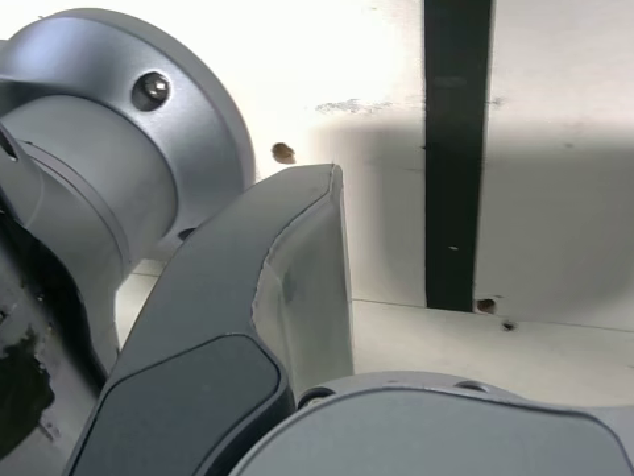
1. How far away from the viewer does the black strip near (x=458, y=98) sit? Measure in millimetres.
Approx. 160 millimeters.
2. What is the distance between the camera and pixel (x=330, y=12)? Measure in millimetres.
Approx. 155 millimeters.
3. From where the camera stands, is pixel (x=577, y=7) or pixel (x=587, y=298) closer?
Pixel (x=577, y=7).
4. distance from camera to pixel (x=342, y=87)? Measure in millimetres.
Approx. 169 millimeters.
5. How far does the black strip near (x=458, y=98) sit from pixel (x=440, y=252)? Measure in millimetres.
Approx. 64 millimeters.
